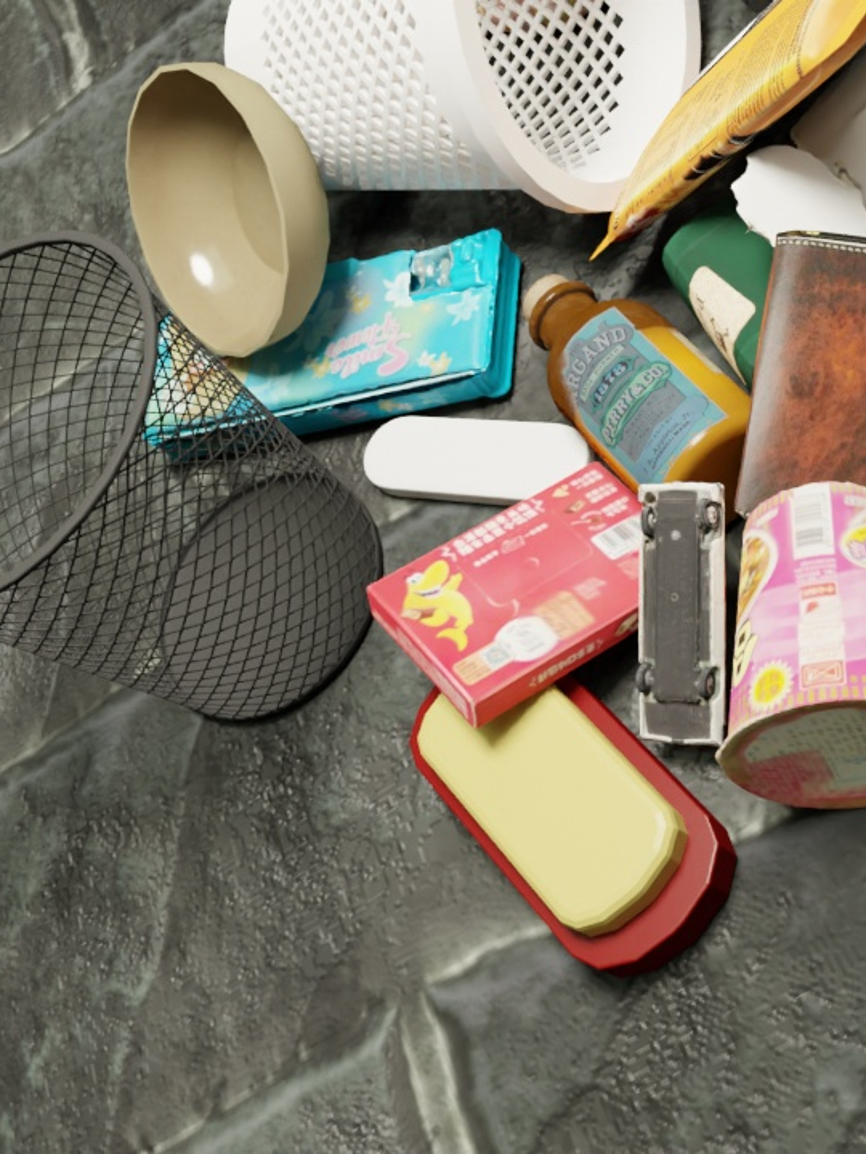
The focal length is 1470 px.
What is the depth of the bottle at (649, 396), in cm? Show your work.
Edge pixels: (524, 292), (736, 482)
Actual span parallel to the image plane ≈ 13.6 cm
Span in pixels = √((736 - 524)² + (482 - 292)²) = 285 px
Distance = focal length · actual span / span in pixels = 1470 · 13.6 / 285 = 70.1 cm
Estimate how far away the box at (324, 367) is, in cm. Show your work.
Edge pixels: (156, 379), (516, 310)
Actual span parallel to the image plane ≈ 20.5 cm
Span in pixels = √((516 - 156)² + (379 - 310)²) = 367 px
Distance = focal length · actual span / span in pixels = 1470 · 20.5 / 367 = 82.1 cm
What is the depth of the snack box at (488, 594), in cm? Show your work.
Edge pixels: (401, 648), (641, 502)
Actual span parallel to the image plane ≈ 12.8 cm
Span in pixels = √((641 - 401)² + (648 - 502)²) = 281 px
Distance = focal length · actual span / span in pixels = 1470 · 12.8 / 281 = 67.0 cm
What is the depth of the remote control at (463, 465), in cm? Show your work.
Edge pixels: (363, 450), (588, 462)
Actual span parallel to the image plane ≈ 11.7 cm
Span in pixels = √((588 - 363)² + (462 - 450)²) = 225 px
Distance = focal length · actual span / span in pixels = 1470 · 11.7 / 225 = 76.4 cm
